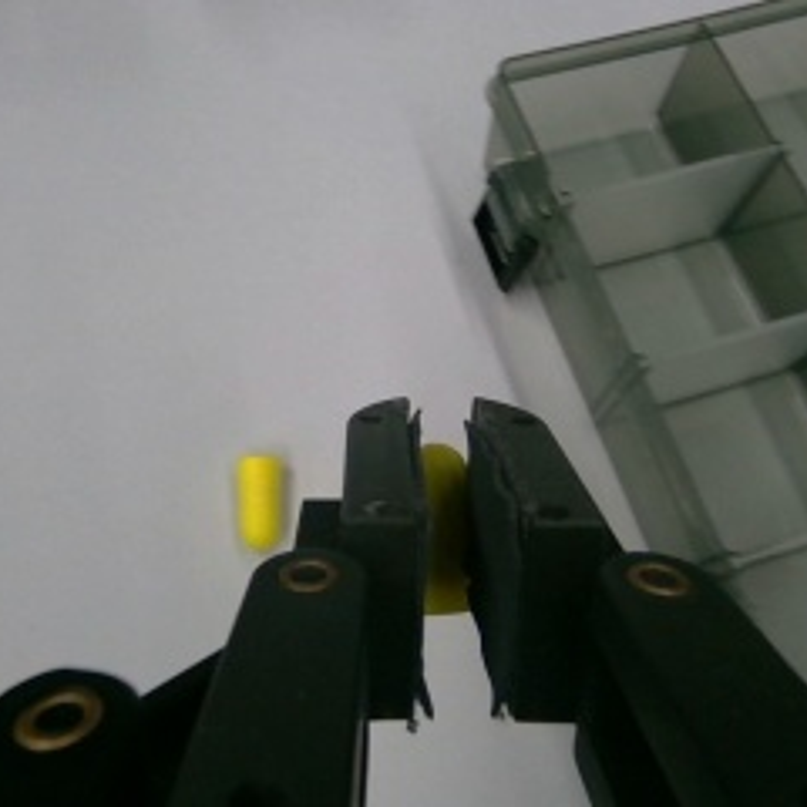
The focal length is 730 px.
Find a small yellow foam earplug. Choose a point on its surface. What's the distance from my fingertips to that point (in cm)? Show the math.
Where the fingertips would meet: at (423, 445), depth ~ 11.2 cm
Small yellow foam earplug: at (260, 465), depth ~ 19.7 cm
Ahead = object depth - fingertip depth = 19.7 - 11.2 = 8.5 cm
Right of the fingertips ~ -3.7 cm
Down from the fingertips ~ 1.0 cm
Distance = sqrt(ahead**2 + right**2 + down**2) = sqrt(8.5**2 + (-3.7)**2 + 1.0**2) = 9.3 cm
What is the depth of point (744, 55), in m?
0.23
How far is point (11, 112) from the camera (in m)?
0.26
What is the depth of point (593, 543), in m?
0.07
